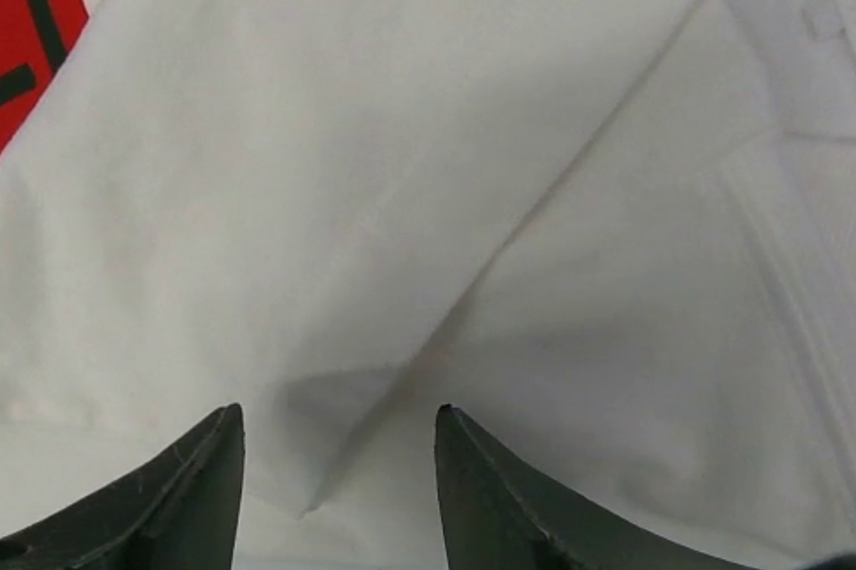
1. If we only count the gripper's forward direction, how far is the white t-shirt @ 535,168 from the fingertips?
~3.4 centimetres.
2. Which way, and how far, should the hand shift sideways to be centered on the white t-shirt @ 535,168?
4.0 centimetres right.
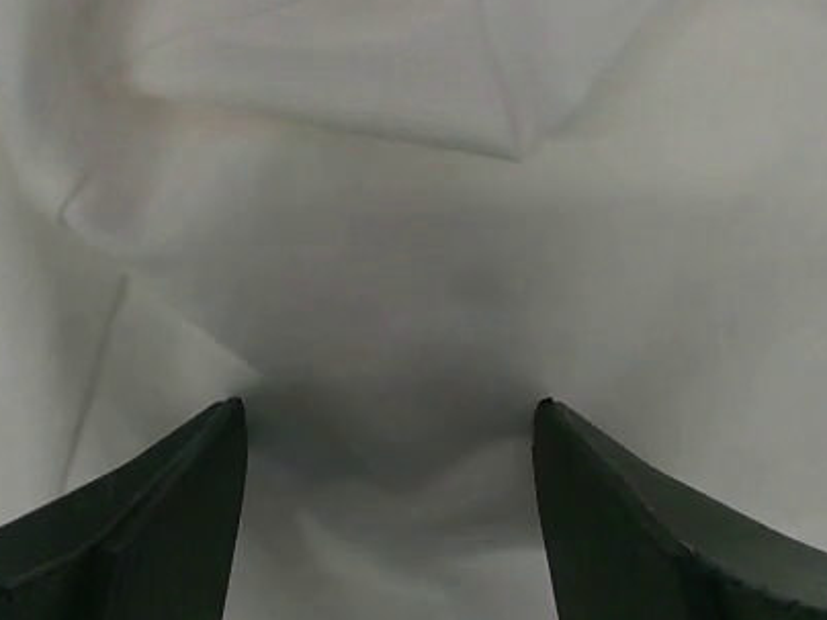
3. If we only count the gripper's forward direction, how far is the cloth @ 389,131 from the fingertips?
~3.3 centimetres.
